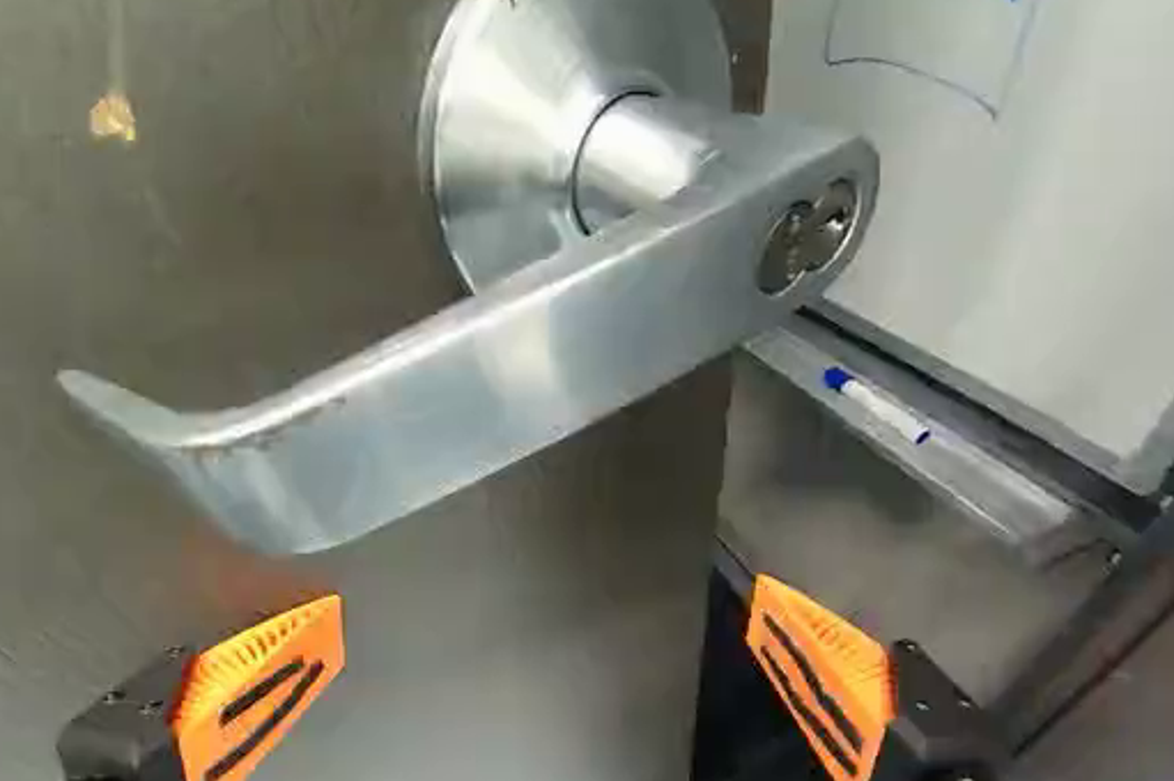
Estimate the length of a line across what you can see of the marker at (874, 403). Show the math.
True span: about 12.0 cm
Edges: (824, 371), (927, 437)
Span in pixels = sqrt((927 - 824)^2 + (437 - 371)^2) = 122 px
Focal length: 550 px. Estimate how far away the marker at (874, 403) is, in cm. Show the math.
Distance = focal length * true span / span in pixels = 550 * 12.0 / 122 = 54.1 cm
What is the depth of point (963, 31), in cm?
38.2
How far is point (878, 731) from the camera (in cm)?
11.6
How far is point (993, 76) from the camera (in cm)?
37.7
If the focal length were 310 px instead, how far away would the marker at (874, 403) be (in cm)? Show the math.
Distance = focal length * true span / span in pixels = 310 * 12.0 / 122 = 30.5 cm
